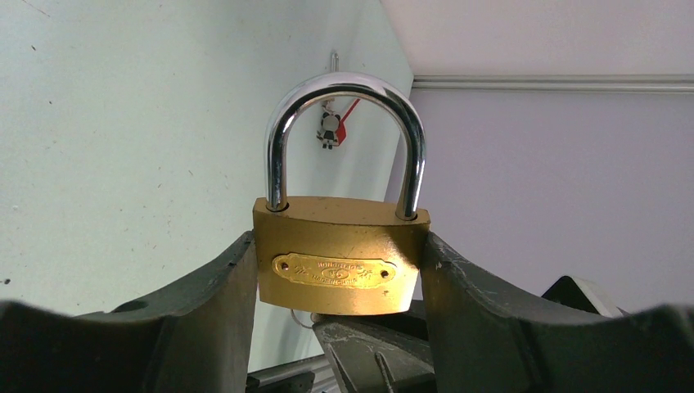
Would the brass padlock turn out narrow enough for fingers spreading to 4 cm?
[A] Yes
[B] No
B
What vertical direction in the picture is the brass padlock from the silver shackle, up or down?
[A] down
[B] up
A
